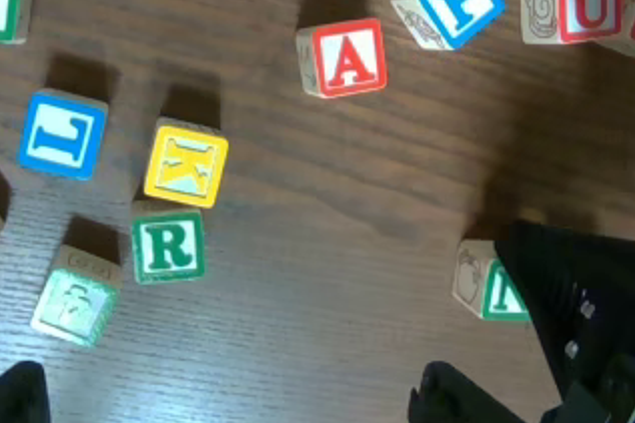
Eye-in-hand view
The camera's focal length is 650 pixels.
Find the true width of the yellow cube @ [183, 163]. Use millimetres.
31 mm.
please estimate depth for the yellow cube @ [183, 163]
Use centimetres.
27.1 cm.
